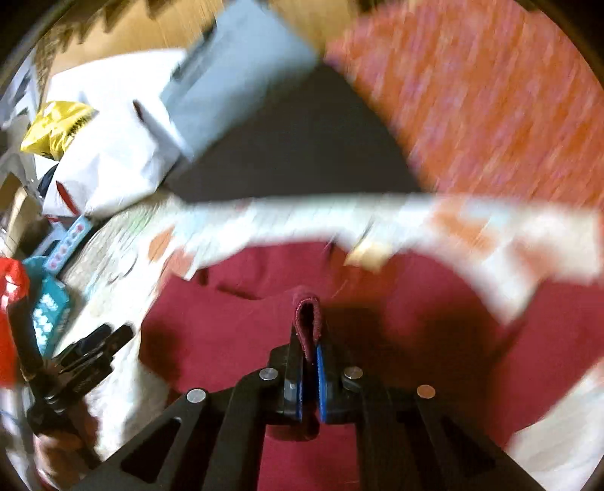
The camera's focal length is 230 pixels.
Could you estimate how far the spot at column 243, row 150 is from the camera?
About 15.7 in.
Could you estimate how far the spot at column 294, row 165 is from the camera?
About 15.0 in.
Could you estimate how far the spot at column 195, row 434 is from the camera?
About 1.9 in.
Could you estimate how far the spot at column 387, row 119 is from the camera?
About 10.5 in.
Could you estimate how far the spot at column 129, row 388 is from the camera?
About 8.9 in.
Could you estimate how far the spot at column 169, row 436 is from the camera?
About 1.9 in.
